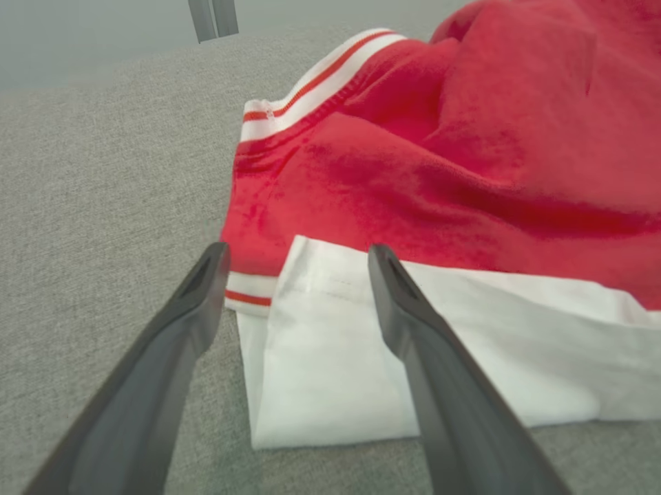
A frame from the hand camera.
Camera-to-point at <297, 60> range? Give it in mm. 244mm.
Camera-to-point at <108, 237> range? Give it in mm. 143mm.
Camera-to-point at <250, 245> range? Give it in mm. 125mm.
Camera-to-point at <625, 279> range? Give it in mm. 128mm.
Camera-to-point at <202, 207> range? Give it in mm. 155mm.
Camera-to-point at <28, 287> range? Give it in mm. 126mm.
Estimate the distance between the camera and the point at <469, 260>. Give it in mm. 123mm.
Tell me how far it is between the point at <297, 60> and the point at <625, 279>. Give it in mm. 229mm.
